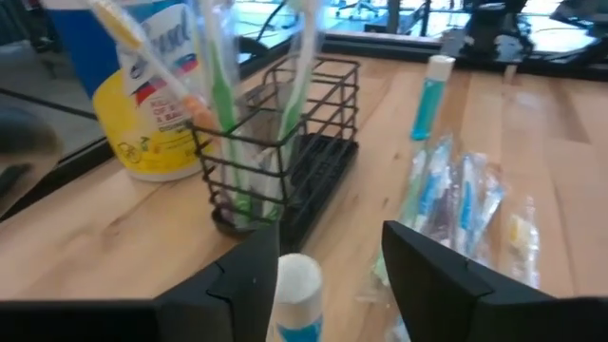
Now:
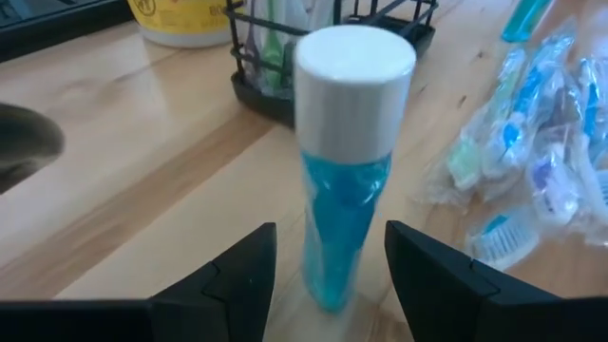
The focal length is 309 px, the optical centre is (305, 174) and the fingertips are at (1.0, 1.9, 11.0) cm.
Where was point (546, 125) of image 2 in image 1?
[438, 224]
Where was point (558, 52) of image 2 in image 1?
[445, 155]
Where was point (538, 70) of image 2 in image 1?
[432, 175]
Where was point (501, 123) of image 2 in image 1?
[411, 224]
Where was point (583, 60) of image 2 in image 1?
[465, 157]
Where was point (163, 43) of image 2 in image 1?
[149, 180]
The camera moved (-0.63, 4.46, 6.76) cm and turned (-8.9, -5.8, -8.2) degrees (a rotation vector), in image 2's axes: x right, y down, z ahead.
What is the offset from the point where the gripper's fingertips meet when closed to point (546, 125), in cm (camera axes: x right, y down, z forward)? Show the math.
In image 1: (438, 224)
Lens distortion: small
Without the rotation = (438, 224) rotated by (8.9, 5.8, 8.2) degrees = (468, 198)
Shift in x = 468 − 546 = -78 px
Pixels from centre = 468 − 305 = 163 px
Depth = (focal length × move right − pixels from centre × move ahead) ÷ shift = (309 × (-0.63) − 163 × 6.76) ÷ (-78) = (-194.67 − 1101.88) ÷ (-78) = -1296.55 ÷ (-78) = 16.6 cm
Right of the camera ≈ 13.1 cm
Down from the camera ≈ -2.6 cm
Offset = (right, down, depth) − fingertips = (13.1, -2.6, 16.6) − (1.0, 1.9, 11.0) = (12.1, -4.5, 5.6) cm
Would closing now pinch that exact spot? no
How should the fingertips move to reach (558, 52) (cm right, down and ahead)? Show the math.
In image 1: (445, 155)
Lens distortion: small
Without the rotation = (445, 155) rotated by (8.9, 5.8, 8.2) degrees = (492, 128)
Shift in y = 128 − 52 = 76 px
Pixels from centre = 128 − 174 = -46 px
Depth = (focal length × move down − pixels from centre × move ahead) ÷ shift = (309 × 4.46 − (-46) × 6.76) ÷ 76 = (1378.14 − (-310.96)) ÷ 76 = 1689.1 ÷ 76 = 22.2 cm
Right of the camera ≈ 18.4 cm
Down from the camera ≈ -8.9 cm
Offset = (right, down, depth) − fingertips = (18.4, -8.9, 22.2) − (1.0, 1.9, 11.0) = (17.4, -10.8, 11.2) cm
Would closing now pinch that exact spot? no
